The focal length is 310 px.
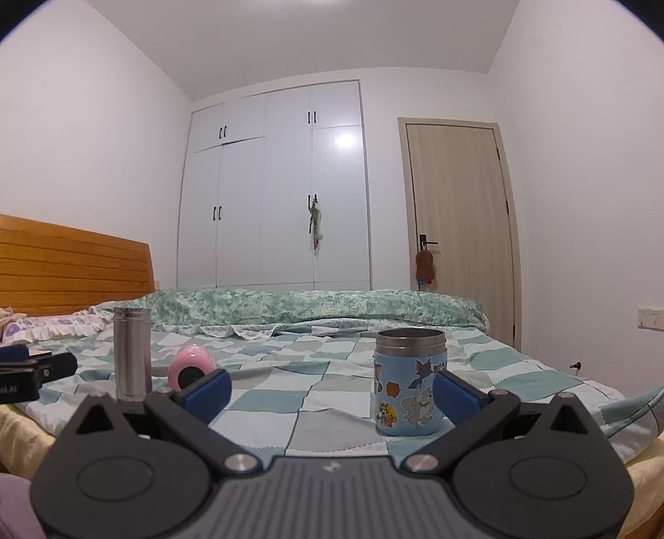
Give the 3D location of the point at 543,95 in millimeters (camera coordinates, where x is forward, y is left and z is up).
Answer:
(1444, -1465, 1424)

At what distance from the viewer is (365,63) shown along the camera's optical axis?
2343 mm

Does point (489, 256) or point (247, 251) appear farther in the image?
point (247, 251)

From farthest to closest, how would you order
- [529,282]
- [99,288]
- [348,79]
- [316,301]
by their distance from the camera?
[348,79] > [529,282] > [99,288] > [316,301]

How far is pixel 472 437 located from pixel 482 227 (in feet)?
8.46

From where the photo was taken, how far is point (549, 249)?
179.8 centimetres

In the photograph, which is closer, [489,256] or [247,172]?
[489,256]

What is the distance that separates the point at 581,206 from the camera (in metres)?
1.35

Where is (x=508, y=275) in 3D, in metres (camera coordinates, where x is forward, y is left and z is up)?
(2.254, -1.423, 0.185)

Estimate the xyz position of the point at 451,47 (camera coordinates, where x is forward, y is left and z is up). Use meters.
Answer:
(1.990, -1.068, 2.320)

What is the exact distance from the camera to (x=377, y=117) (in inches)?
94.16

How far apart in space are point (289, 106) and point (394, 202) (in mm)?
1396

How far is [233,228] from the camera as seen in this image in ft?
8.36

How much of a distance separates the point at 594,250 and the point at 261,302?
1.81 m

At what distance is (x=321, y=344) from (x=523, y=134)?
236.7 cm

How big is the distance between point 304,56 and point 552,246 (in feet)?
8.76

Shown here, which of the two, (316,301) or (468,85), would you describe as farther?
(468,85)

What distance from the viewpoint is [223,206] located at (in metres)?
2.57

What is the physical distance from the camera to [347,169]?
95.30 inches

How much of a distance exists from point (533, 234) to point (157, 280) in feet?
10.28

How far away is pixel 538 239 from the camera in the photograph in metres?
1.95

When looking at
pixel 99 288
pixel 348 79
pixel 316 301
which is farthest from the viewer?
pixel 348 79

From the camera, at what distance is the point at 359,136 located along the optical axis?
7.910 ft
